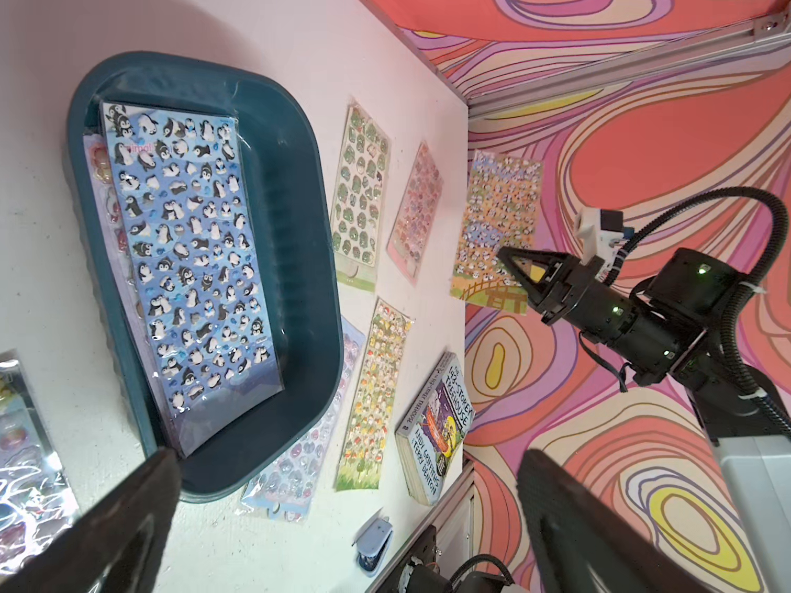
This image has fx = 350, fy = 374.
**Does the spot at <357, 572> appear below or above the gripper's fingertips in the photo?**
below

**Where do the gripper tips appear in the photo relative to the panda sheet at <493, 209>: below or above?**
below

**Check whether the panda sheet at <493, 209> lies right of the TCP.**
yes

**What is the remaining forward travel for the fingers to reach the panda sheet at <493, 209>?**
0.387 meters

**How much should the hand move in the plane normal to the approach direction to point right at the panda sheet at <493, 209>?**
0.195 meters to the right; 0.050 meters down

